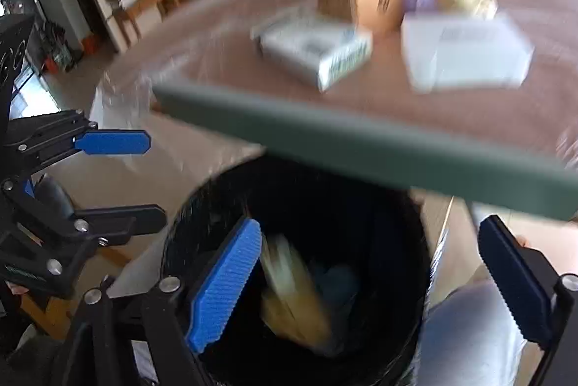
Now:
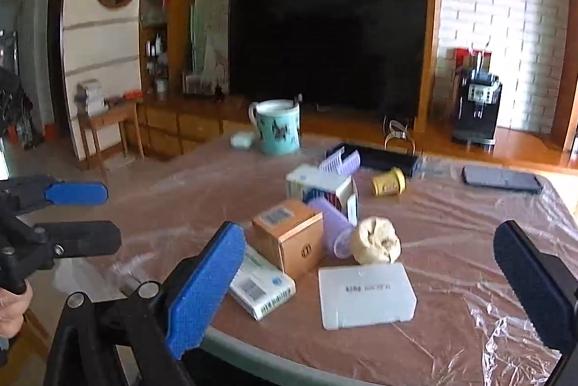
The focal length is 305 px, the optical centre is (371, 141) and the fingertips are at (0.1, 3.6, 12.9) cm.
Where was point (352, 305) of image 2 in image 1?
[451, 52]
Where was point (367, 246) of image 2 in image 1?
out of view
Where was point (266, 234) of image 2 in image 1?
out of view
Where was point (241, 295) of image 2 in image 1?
[300, 56]
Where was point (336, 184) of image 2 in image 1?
out of view
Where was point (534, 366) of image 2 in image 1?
out of view
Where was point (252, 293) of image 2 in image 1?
[317, 48]
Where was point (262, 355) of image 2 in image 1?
[334, 119]
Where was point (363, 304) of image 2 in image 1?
[464, 51]
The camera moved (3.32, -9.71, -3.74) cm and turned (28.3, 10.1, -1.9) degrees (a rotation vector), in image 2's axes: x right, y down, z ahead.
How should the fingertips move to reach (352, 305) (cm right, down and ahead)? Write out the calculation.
Same point in image 1: (451, 52)
Lens distortion: too large to triangulate
Depth by eye ≈ 22.7 cm
Right of the camera ≈ -1.6 cm
Down from the camera ≈ 13.5 cm
Offset = (right, down, depth) - fingertips = (-1.6, 13.5, 22.7) - (0.1, 3.6, 12.9) = (-1.7, 9.9, 9.8) cm
Between the fingers? no
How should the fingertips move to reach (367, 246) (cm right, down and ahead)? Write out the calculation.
Same point in image 1: out of view, so can't triangulate
Depth by eye ≈ 28.4 cm
Right of the camera ≈ -0.4 cm
Down from the camera ≈ 10.2 cm
Offset = (right, down, depth) - fingertips = (-0.4, 10.2, 28.4) - (0.1, 3.6, 12.9) = (-0.5, 6.6, 15.5) cm
Between the fingers? no
